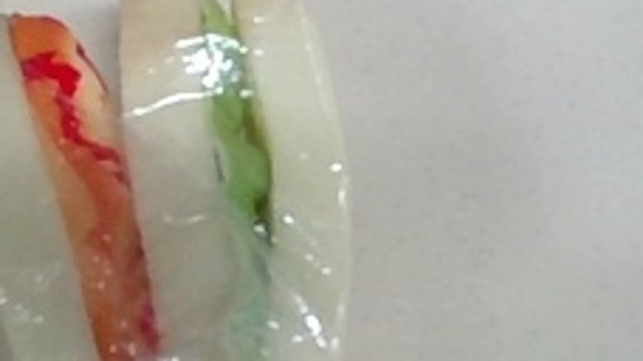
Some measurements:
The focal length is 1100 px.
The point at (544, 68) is 0 cm above the table.
